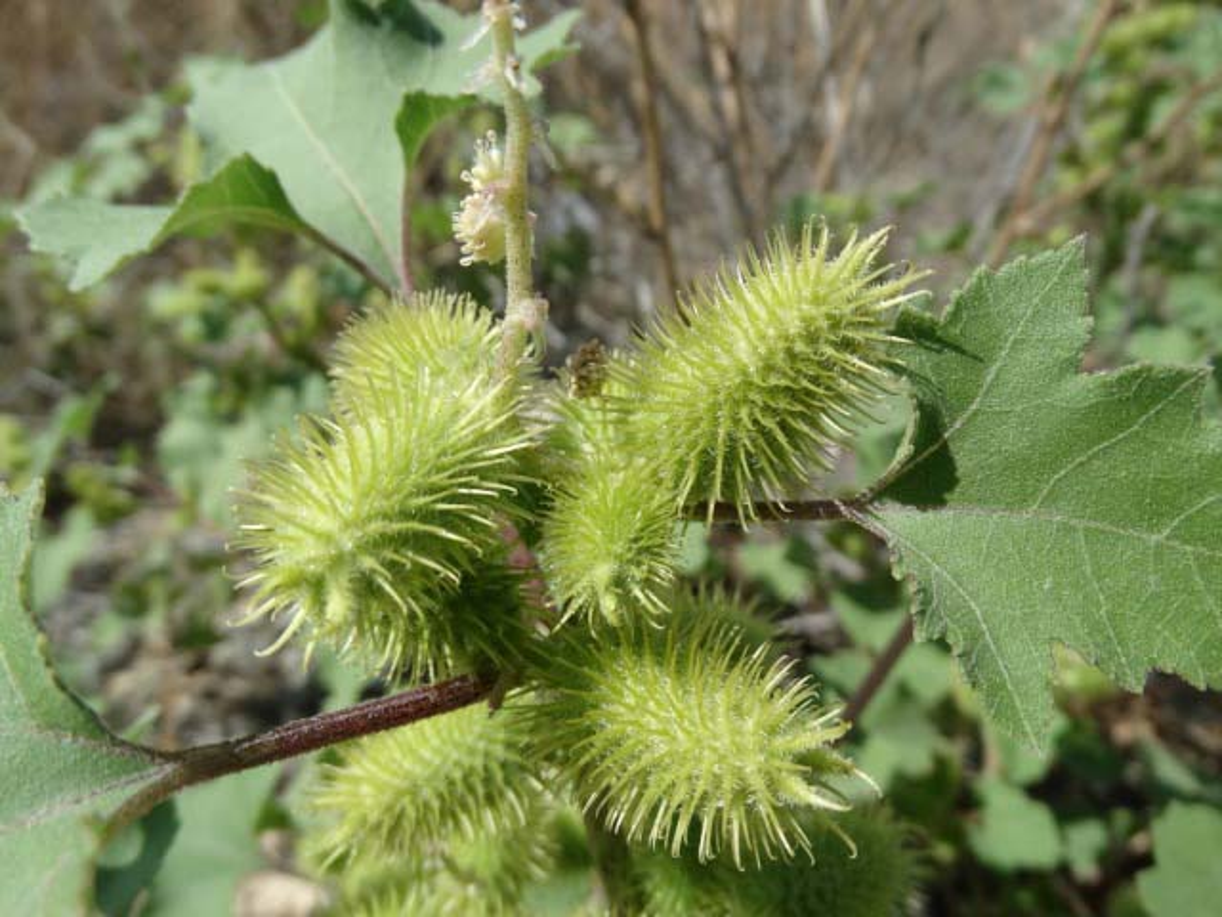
Q: Need to know the nearer one: the surface at (388,746) or the immature seed pod at (688,740).
A: The immature seed pod at (688,740).
Q: Say the depth of the surface at (652,381). Round it. Write numbers in words.
A: Fourteen centimetres.
Q: How much distance lies between the surface at (686,377) and the immature seed pod at (688,740), point to point? Round it. Write numbers in words.
A: Three centimetres.
Q: Could you work out the distance between the surface at (388,746) and the surface at (2,583)? Round it. Write numbers in words.
A: Four centimetres.
Q: What is the distance between the camera and the surface at (2,583)? Round it. Write numbers in words.
A: Fourteen centimetres.
Q: What's the range from the camera to the surface at (686,377)? Round it. Write numbers in words.
A: Thirteen centimetres.
